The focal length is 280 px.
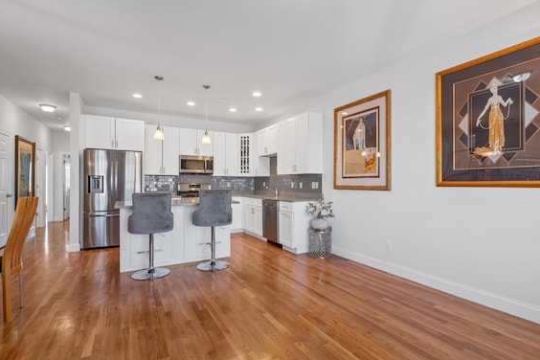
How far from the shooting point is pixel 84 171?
196 inches

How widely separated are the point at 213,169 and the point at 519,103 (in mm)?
5467

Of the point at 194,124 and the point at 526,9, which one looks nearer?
the point at 526,9

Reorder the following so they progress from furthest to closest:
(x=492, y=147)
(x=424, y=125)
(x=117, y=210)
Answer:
(x=117, y=210), (x=424, y=125), (x=492, y=147)

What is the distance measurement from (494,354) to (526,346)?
33 cm

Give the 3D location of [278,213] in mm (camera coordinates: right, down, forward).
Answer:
(151, 577, 5018)

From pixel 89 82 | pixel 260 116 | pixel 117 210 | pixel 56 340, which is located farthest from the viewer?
pixel 260 116

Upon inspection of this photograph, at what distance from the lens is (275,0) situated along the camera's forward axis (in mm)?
2314

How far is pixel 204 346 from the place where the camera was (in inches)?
82.8

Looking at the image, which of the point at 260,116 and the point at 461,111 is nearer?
the point at 461,111

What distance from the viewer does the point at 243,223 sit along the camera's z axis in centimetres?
634

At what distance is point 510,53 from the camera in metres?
2.47

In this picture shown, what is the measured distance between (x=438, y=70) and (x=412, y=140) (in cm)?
82

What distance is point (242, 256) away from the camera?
4.49 m

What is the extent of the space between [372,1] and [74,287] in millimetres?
4180

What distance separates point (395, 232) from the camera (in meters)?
3.57

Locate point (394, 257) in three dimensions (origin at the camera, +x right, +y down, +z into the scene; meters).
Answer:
(1.60, 0.98, 3.58)

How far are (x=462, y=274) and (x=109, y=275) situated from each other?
410cm

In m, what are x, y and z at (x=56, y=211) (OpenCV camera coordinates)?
(-6.26, 0.90, 8.56)

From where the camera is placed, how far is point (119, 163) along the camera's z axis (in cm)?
515

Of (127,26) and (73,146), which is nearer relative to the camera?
(127,26)

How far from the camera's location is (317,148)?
4881 millimetres

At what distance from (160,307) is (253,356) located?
1.19 meters
